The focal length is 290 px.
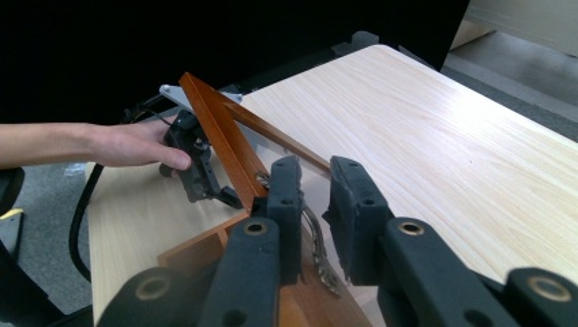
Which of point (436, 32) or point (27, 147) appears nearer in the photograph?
point (27, 147)

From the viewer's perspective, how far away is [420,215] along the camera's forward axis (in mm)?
332

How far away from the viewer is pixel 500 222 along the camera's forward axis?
315mm

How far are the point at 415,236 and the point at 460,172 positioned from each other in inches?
14.11

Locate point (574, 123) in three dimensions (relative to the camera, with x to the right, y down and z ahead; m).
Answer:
(1.270, -0.177, 1.284)

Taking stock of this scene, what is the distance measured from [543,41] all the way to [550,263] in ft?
4.83

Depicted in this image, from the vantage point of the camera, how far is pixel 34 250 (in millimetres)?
1143

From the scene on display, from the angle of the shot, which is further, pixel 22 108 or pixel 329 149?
pixel 22 108

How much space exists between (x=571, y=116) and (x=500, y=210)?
1467 millimetres

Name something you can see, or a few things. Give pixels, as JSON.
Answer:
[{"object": "framed clear lid", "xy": [225, 134]}]

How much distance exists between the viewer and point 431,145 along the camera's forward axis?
40.4 centimetres

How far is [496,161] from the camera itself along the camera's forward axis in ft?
1.22

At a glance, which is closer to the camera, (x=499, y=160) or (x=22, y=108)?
(x=499, y=160)

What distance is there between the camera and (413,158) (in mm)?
391

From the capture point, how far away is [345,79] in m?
0.54

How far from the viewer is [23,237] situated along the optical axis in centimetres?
118.9

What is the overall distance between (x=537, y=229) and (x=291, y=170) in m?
0.34

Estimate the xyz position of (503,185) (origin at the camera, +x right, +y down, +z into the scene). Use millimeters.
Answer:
(259, 27, 347)
